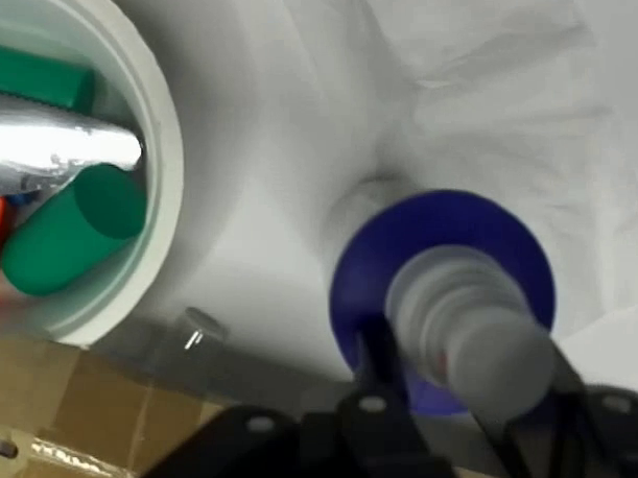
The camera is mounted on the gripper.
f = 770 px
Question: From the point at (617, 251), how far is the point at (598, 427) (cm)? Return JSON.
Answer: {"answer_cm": 24.5}

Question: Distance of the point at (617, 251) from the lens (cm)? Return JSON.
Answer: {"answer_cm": 34.6}

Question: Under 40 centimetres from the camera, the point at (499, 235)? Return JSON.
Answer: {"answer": true}

